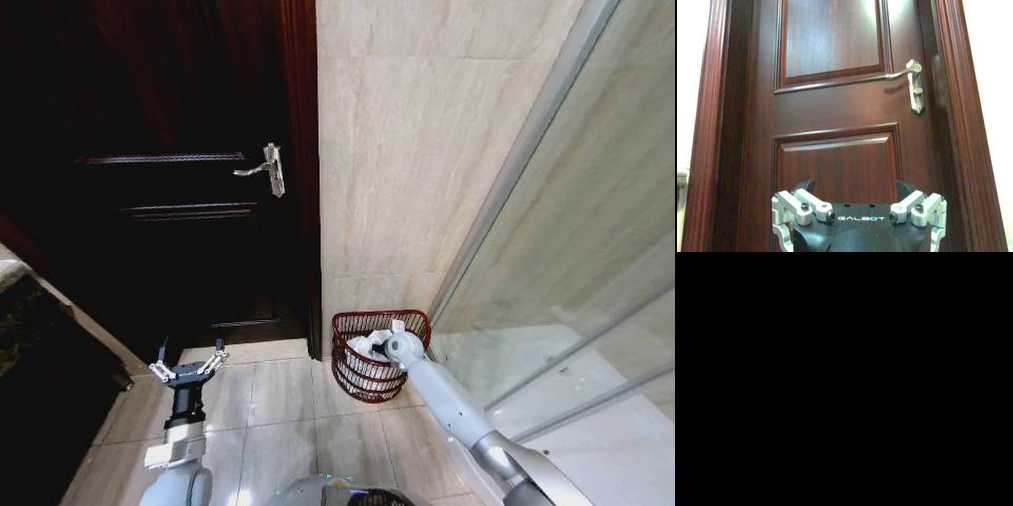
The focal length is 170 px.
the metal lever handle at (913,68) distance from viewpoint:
547 millimeters.
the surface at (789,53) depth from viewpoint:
658 millimeters.
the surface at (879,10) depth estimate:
647 millimeters.
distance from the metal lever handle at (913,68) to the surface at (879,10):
233 millimeters.
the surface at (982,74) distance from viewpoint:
467 millimeters.
